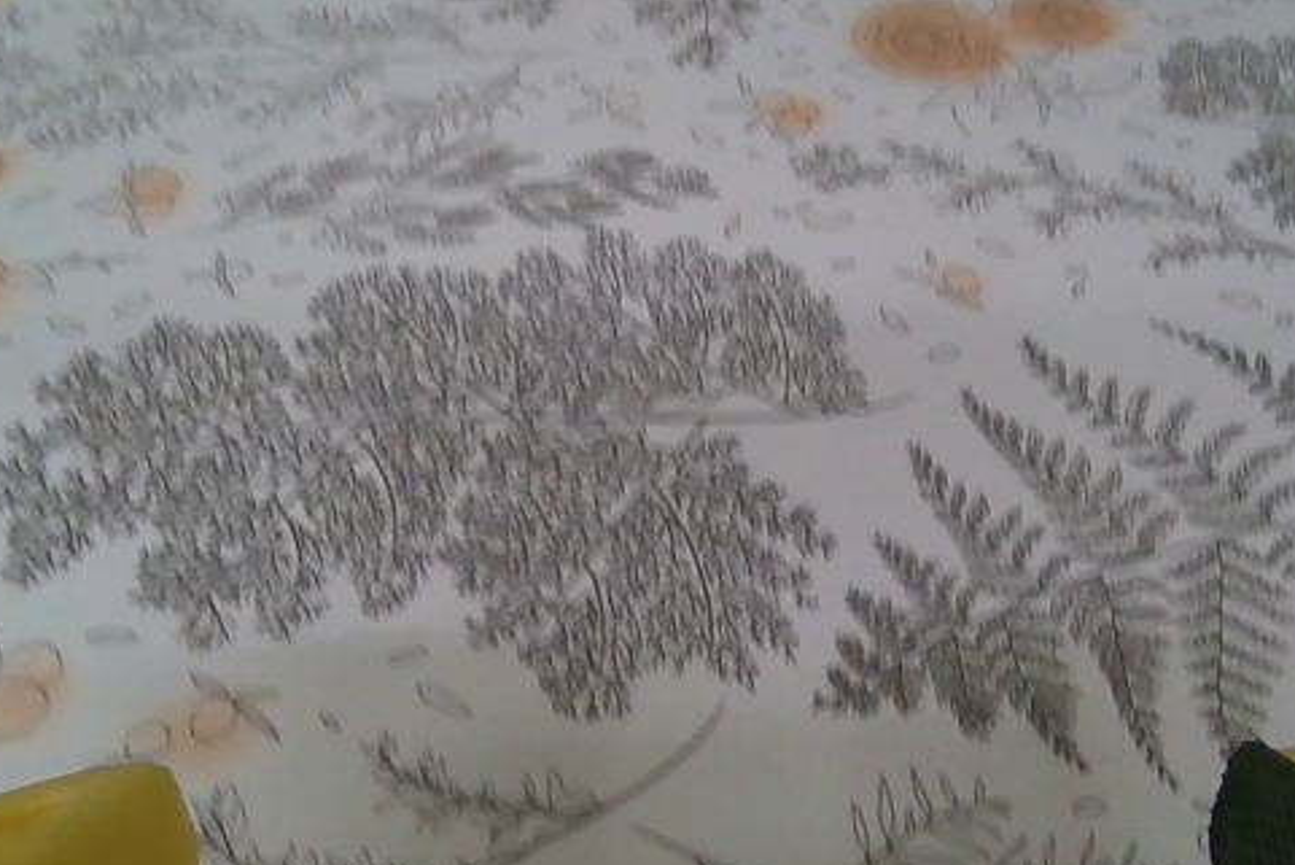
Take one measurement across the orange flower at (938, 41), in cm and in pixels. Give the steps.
Physical size ≈ 4.1 cm
Opposite edges: (852, 41), (1002, 41)
Apparent size = 1002 - 852 = 150 px
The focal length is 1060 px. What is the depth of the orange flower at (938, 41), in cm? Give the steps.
Distance = focal length · physical size / apparent size = 1060 · 4.1 / 150 = 29.0 cm
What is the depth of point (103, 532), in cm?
17.2
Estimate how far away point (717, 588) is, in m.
0.170
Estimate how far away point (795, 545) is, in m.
0.176
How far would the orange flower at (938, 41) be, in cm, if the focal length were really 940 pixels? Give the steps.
Distance = focal length · physical size / apparent size = 940 · 4.1 / 150 = 25.7 cm
